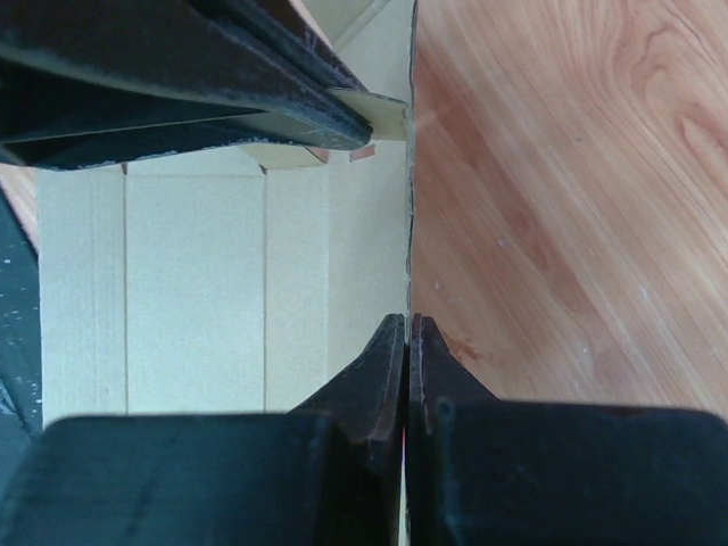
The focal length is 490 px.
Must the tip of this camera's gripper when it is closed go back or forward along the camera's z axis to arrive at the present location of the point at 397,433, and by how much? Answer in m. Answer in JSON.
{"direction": "back", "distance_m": 0.069}

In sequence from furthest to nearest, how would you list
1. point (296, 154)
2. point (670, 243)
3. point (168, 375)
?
point (168, 375) → point (296, 154) → point (670, 243)

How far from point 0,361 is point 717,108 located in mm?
444

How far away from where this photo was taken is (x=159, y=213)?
29.8 cm

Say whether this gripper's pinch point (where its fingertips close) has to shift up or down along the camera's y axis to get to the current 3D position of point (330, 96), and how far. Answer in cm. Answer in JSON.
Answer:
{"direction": "up", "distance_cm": 5.8}

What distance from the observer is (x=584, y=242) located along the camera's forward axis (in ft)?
0.78

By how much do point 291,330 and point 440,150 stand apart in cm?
13.1

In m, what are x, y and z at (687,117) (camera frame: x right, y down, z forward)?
(0.157, -0.076, 0.222)

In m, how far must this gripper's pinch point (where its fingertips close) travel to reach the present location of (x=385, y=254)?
0.12

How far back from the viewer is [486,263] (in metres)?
0.25

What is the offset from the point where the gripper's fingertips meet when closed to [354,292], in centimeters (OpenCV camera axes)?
(-1.2, -0.6, 12.6)

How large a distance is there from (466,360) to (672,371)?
0.333 feet

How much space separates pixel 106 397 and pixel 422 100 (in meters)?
0.26

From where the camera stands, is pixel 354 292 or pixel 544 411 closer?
pixel 544 411

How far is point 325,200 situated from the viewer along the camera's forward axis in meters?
0.28

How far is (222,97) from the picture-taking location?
85 mm

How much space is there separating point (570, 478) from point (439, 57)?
0.26 meters

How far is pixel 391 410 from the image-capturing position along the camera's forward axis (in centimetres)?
8.0

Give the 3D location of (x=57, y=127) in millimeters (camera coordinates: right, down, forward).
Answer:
(-58, -28, 98)

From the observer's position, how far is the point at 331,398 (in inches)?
3.32

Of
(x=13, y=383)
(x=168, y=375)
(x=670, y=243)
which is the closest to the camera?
(x=670, y=243)

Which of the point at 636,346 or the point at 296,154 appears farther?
the point at 296,154

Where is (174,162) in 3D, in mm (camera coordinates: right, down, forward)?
(-110, -65, 295)

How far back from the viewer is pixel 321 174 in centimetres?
27.9

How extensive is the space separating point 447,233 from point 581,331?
0.09 metres

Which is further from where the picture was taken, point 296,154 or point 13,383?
point 13,383

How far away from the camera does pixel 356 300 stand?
27.5 centimetres
